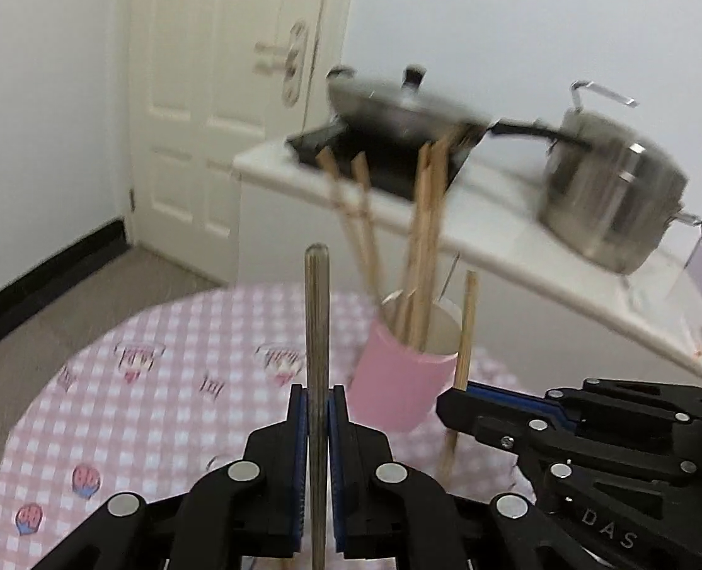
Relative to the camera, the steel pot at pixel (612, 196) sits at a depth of 0.534 m.
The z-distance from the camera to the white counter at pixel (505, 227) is 0.613 m.
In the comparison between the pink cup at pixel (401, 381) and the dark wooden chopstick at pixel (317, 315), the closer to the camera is the dark wooden chopstick.
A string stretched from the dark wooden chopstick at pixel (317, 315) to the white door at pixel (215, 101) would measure 1.260 m.
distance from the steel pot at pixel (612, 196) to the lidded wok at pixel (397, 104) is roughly 0.386 m
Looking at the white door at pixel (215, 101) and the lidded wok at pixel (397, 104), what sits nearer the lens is the lidded wok.
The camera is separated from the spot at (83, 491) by 0.223 m.
